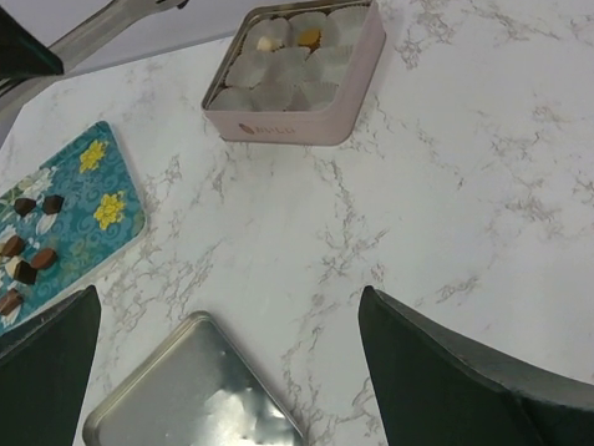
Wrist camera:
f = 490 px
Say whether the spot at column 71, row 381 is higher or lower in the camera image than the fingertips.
In the camera image, the spot at column 71, row 381 appears lower than the fingertips.
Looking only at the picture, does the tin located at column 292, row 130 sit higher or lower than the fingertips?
The tin located at column 292, row 130 is higher in the picture.
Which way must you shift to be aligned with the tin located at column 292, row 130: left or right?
To grasp the tin located at column 292, row 130, the jaws have to slide right.
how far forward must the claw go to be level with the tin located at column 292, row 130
The tin located at column 292, row 130 lies ahead of the gripper tips, along the gripper axis, by 0.366 m.
